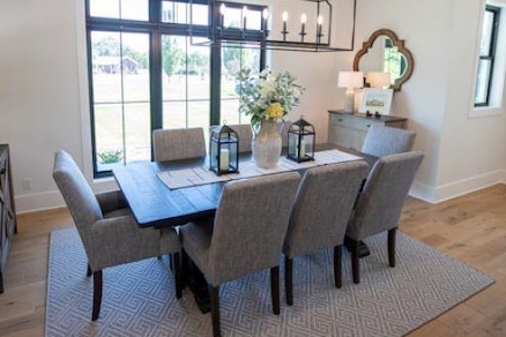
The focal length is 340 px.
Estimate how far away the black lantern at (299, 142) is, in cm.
283.4
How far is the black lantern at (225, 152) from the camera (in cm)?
248.8
